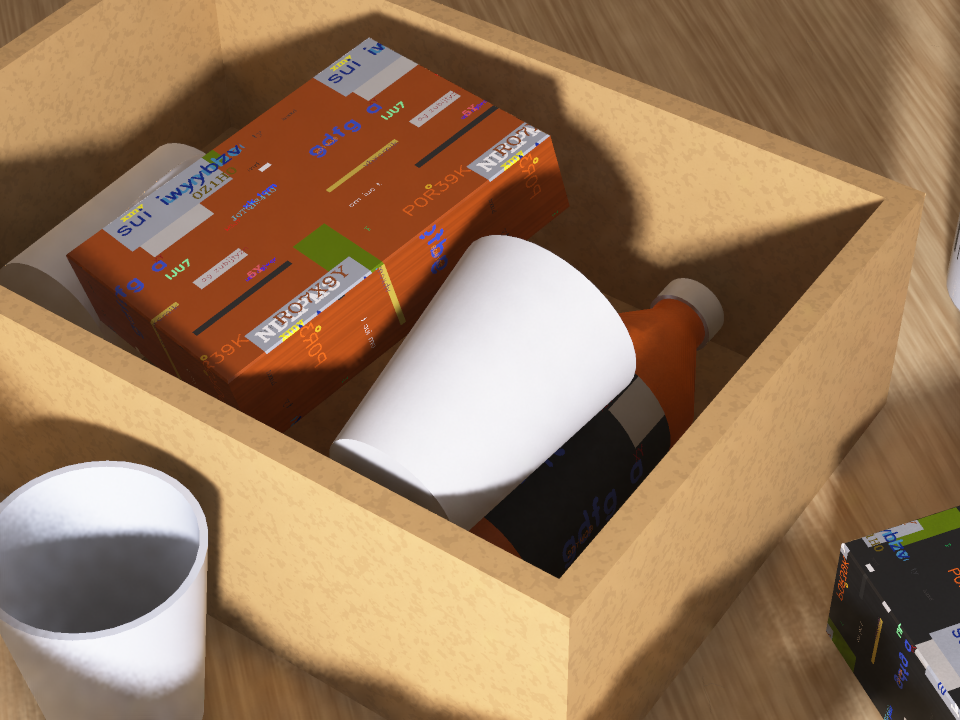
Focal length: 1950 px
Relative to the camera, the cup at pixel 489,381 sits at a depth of 0.687 m.
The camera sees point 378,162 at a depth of 0.790 m.
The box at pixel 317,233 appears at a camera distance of 0.769 m.
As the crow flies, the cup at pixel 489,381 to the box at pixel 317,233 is 0.121 m.
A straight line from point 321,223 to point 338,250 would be 0.020 m long.
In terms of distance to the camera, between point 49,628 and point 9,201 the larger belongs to point 9,201.
